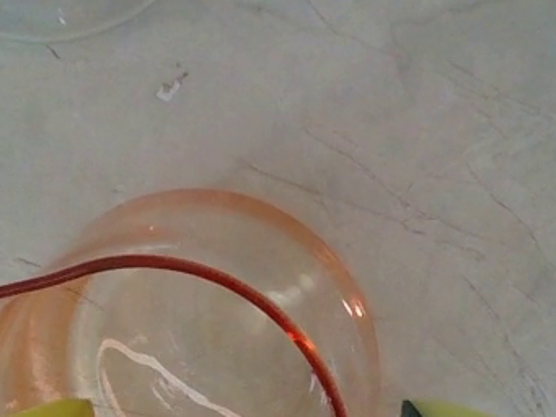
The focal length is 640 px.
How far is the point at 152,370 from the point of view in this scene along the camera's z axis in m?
0.195

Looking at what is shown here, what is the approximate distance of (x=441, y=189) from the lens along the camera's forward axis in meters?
0.198

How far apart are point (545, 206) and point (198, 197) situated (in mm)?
106

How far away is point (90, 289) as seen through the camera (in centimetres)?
19.7

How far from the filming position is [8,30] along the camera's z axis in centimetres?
20.1

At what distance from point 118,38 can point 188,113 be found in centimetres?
3.3

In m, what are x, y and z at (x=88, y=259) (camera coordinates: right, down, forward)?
(-0.059, 0.016, 0.198)

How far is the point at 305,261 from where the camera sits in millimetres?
198

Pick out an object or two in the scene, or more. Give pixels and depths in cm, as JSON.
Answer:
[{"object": "carafe", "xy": [199, 367], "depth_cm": 19.4}]

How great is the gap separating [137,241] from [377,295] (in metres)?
0.076

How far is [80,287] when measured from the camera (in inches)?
7.76

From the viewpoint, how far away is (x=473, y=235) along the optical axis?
0.650 ft

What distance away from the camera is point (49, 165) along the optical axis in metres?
0.200

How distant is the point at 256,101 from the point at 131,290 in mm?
70

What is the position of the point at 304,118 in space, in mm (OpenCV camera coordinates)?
(8, -28, 199)
